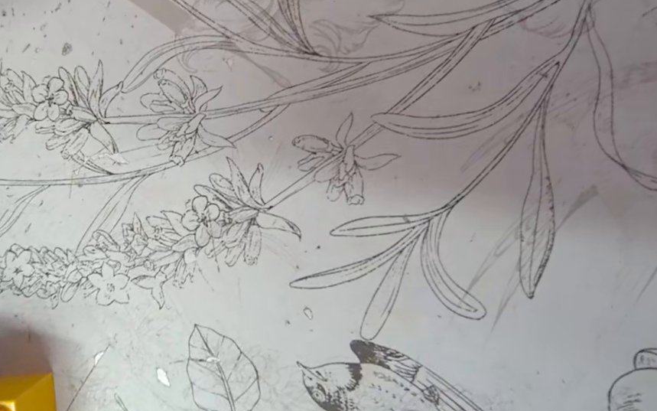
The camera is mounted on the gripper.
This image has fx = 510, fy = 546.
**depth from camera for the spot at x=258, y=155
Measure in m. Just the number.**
0.250

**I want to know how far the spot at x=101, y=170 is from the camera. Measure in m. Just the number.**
0.243

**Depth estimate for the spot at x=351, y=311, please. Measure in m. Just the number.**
0.255

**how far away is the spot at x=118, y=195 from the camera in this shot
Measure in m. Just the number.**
0.244

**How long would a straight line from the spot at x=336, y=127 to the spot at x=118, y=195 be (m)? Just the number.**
0.111

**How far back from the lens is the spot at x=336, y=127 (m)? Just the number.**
0.253

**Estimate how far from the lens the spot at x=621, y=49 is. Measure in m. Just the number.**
0.264

